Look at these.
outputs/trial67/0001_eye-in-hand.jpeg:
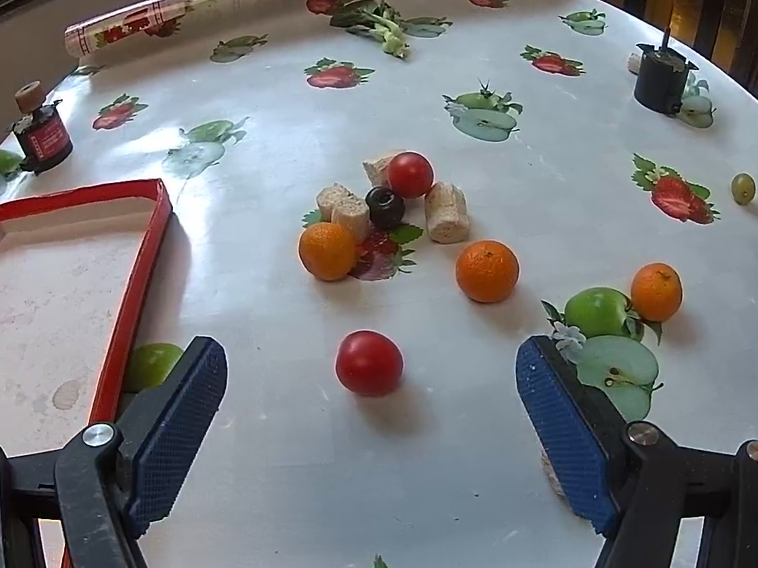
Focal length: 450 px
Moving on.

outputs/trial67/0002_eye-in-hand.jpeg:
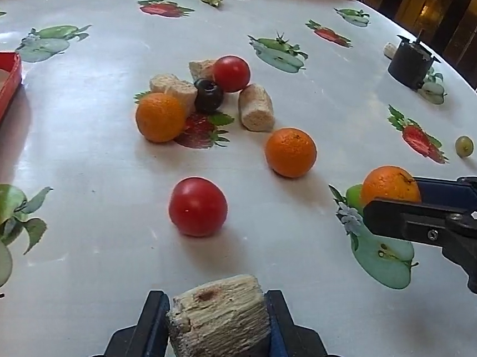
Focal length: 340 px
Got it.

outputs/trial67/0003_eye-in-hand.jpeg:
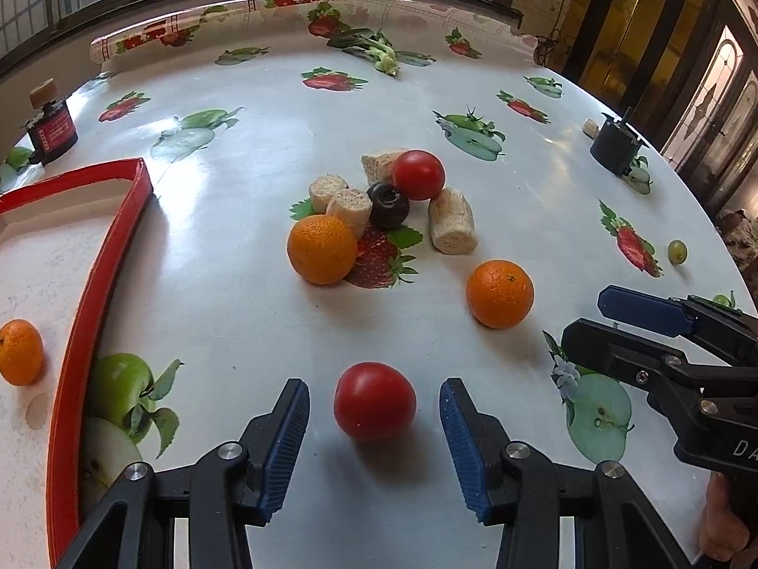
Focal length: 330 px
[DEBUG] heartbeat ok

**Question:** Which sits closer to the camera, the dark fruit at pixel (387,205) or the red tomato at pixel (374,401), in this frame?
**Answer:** the red tomato

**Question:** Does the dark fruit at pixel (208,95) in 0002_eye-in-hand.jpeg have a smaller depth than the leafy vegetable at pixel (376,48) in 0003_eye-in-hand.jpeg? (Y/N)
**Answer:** Y

